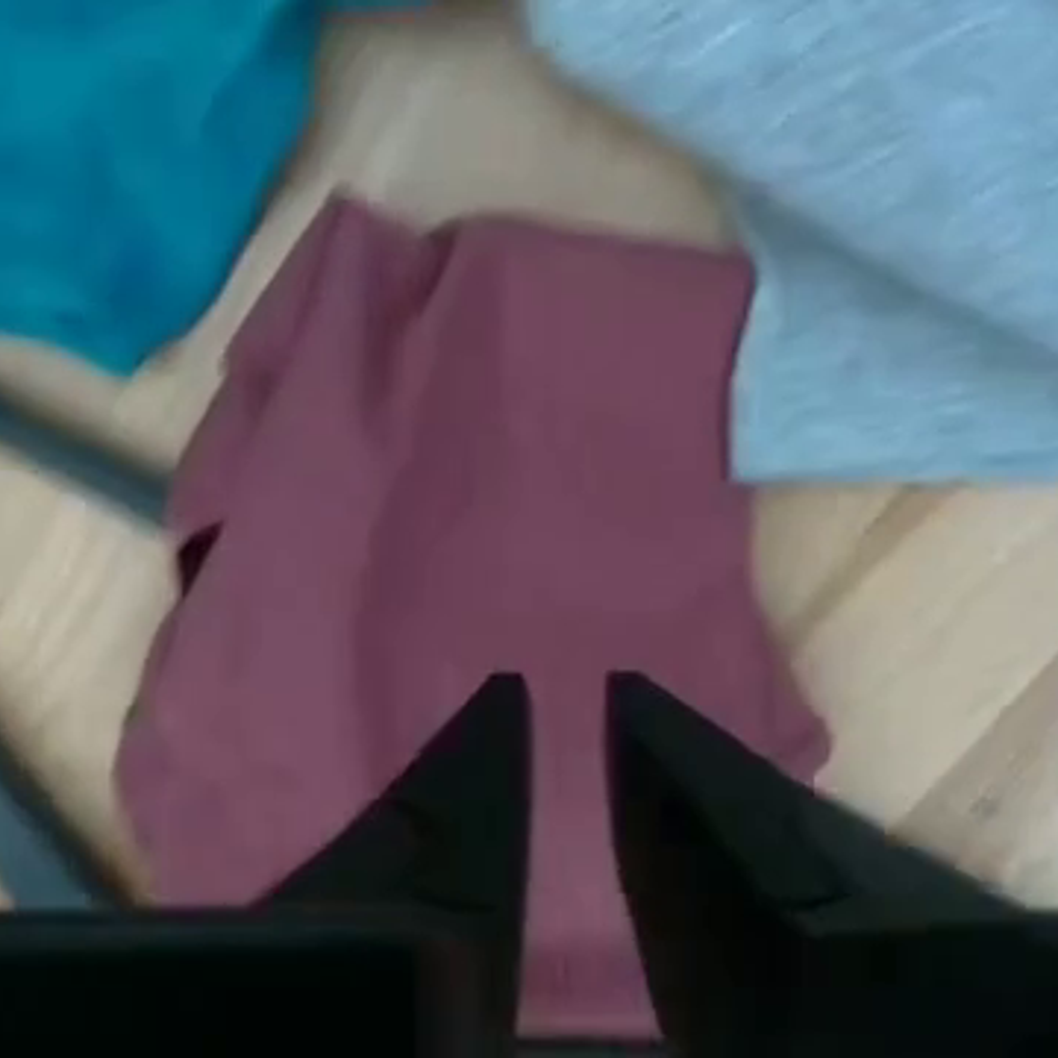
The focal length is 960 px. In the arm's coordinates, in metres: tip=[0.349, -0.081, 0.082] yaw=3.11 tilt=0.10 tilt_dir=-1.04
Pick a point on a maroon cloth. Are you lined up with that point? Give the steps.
Maroon cloth: pixel (451, 474)
Spot straight below the gripper: (546, 546)
Error right in the image ≈ -0.016 m
Error up in the image ≈ 0.014 m
Image right, in the arm's axes = (cos(yaw), sin(yaw)) = (cos(3.11), sin(3.11)) = (-1.000, 0.032)
Image up, in the arm's axes = (-sin(yaw), cos(yaw)) = (-0.032, -1.000)
Move = error right · image right + error up · image up = -0.016 · (-1.000, 0.032) + 0.014 · (-0.032, -1.000) = (0.016, -0.015) m
Target = tip + move = (0.349, -0.081) + (0.016, -0.015) = (0.365, -0.096) m
Distance to move = √(0.016² + (-0.015)²) = 0.022 m
Lined up (within 0.02 m)? 0.022 ≥ 0.02, so no
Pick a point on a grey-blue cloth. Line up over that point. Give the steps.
Grey-blue cloth: pixel (1012, 166)
Spot straight below the gripper: (546, 546)
Error right in the image ≈ 0.074 m
Error up in the image ≈ 0.065 m
Image right, in the arm's axes = (cos(yaw), sin(yaw)) = (cos(3.11), sin(3.11)) = (-1.000, 0.032)
Image up, in the arm's axes = (-sin(yaw), cos(yaw)) = (-0.032, -1.000)
Move = error right · image right + error up · image up = 0.074 · (-1.000, 0.032) + 0.065 · (-0.032, -1.000) = (-0.076, -0.063) m
Target = tip + move = (0.349, -0.081) + (-0.076, -0.063) = (0.273, -0.144) m
Distance to move = √((-0.076)² + (-0.063)²) = 0.099 m
Already lined up (within 0.02 m)? 0.099 ≥ 0.02, so no
